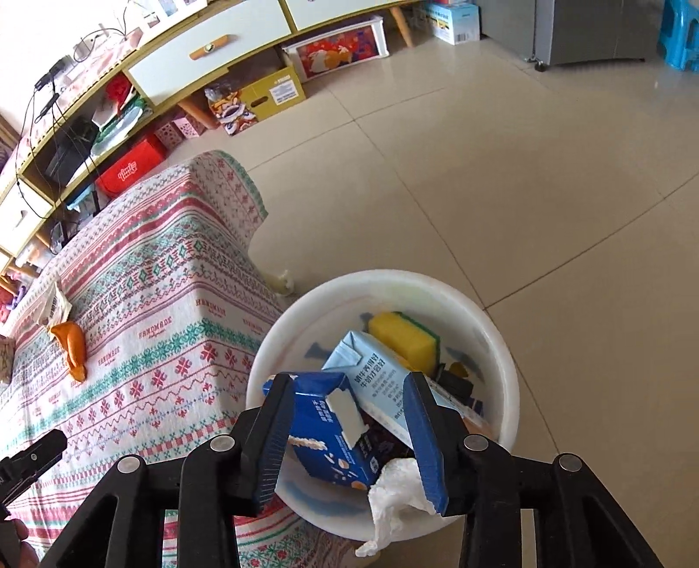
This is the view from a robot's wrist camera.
- In this photo, does the dark blue carton at 331,437 lie less than 40 centimeters from the point the shot was taken from?
= yes
- The point at 218,129 is how far from the camera? Give it in cm. Leave out the unit.
= 101.6
- If I'm looking through this camera, how far away is the light blue carton at 376,376? Give it in cm. Leave out the unit.
= 20.7
- What's the z-distance of the tiled floor at 524,175 from the camera? Give it in cm. Leave out the unit.
= 64.3
- Compare the yellow sponge at 406,337 with the white bin at 503,350: which one is closer to the camera?
= white bin
- Give the depth of the point at 382,39 relative to the camera. Give it in cm. Leave out the unit.
= 90.4
